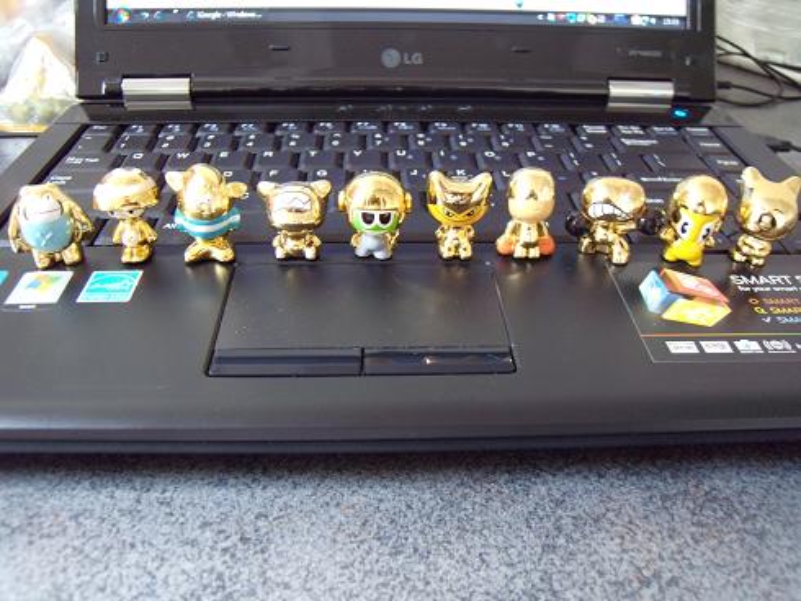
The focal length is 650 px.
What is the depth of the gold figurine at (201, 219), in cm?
21.4
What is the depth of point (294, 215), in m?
0.212
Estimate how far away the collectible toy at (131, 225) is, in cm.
21.7
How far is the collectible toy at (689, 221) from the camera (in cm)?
21.4
